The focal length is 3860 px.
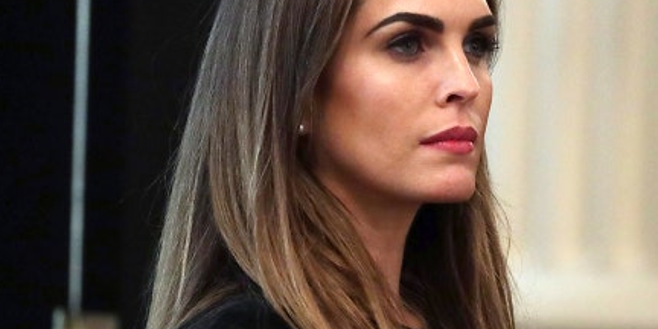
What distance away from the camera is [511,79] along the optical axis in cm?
756

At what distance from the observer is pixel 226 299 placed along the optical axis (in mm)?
4287

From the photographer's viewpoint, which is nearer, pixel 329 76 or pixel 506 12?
pixel 329 76

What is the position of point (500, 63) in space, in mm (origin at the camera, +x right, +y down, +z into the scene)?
(336, -199, 7560)

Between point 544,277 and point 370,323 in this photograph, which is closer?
point 370,323

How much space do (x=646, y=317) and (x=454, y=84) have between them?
3.07 metres

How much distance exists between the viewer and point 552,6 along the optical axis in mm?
7578

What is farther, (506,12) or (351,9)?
(506,12)

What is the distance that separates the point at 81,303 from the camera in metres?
7.63

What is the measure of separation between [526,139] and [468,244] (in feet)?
8.02

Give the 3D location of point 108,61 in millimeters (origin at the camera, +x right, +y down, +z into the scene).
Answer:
(-433, -202, 7600)

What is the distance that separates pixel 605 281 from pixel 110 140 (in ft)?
3.33

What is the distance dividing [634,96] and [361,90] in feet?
10.2

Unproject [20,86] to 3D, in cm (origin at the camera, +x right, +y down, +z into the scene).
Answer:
(-62, -16, 772)

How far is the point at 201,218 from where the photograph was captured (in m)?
4.59

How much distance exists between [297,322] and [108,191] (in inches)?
136

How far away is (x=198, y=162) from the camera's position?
182 inches

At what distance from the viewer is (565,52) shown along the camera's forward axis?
24.8ft

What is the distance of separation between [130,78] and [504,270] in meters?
2.40

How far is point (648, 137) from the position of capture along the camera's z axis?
25.0ft

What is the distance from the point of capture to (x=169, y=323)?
4408mm
